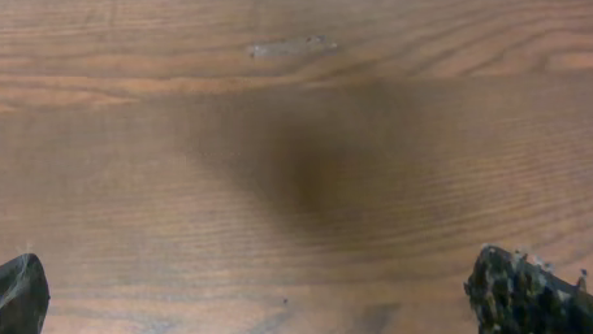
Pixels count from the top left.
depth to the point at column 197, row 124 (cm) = 35.0
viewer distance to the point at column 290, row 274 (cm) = 31.7
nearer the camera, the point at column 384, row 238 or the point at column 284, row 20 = point at column 384, row 238
